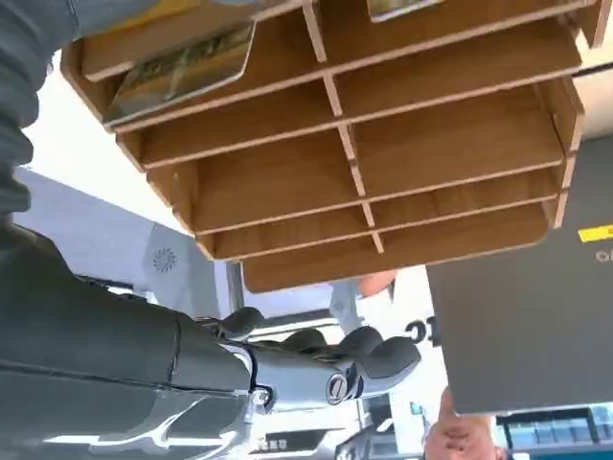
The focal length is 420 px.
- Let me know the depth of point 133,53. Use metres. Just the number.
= 0.163
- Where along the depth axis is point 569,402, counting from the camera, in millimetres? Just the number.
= 325
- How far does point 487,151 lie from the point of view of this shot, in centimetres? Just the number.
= 20.9
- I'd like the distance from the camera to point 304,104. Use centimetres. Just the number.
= 19.0
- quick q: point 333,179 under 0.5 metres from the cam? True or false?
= true
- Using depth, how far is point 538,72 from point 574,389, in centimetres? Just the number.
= 28.1
